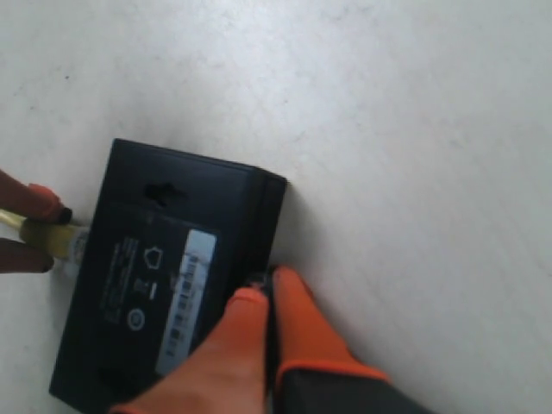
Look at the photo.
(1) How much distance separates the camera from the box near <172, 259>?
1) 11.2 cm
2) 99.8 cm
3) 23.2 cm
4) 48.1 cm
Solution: 1
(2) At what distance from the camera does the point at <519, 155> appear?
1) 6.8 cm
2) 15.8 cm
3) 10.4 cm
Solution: 3
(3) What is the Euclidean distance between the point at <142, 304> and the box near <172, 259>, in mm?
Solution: 15 mm
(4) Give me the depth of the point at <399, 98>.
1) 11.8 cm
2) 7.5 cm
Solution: 1
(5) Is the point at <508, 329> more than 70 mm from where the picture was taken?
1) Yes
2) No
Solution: 1
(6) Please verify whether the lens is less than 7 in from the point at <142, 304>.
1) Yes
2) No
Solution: 1
